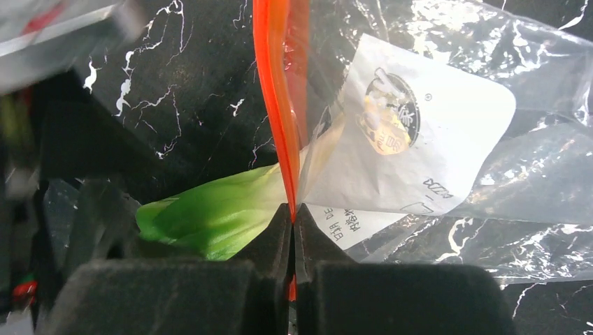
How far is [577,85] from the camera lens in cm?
20.1

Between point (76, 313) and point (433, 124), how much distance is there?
0.23m

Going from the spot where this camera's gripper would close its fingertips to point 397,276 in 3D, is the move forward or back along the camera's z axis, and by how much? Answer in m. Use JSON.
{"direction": "back", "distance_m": 0.116}

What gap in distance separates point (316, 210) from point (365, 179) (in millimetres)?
45

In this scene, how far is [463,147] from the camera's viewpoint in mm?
220

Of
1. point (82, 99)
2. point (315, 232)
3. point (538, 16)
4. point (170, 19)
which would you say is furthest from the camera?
point (170, 19)

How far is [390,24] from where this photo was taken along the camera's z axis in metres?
0.21

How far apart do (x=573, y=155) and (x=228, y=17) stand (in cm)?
26.9

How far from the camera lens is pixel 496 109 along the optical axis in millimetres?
213

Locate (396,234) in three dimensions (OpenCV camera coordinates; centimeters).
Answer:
(8.1, 5.2, 24.6)

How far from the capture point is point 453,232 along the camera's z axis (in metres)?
0.24

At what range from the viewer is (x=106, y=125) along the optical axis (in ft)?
0.59

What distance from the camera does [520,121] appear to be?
0.697ft

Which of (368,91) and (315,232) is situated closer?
(315,232)

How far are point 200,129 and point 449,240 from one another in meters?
0.22

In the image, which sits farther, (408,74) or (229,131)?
(229,131)

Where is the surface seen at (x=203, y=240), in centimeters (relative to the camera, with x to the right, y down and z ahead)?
(-6.2, 4.6, 20.0)

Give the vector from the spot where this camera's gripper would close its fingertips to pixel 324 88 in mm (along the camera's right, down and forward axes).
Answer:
(23, -80, 77)

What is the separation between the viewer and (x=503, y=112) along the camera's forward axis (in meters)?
0.21

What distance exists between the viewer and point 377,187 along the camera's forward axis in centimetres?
23.2

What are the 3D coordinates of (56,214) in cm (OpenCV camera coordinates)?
(-24.9, 4.6, 31.0)

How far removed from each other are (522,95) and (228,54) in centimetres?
21.6

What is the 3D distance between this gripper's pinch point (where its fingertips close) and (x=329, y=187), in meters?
0.09

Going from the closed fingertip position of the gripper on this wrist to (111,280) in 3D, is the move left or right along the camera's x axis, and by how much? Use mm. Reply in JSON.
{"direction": "left", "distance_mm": 18}

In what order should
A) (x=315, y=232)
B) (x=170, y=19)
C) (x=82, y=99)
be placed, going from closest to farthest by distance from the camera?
(x=315, y=232) → (x=82, y=99) → (x=170, y=19)

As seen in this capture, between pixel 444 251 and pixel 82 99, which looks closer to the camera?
pixel 82 99

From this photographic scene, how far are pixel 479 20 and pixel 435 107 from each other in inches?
2.45
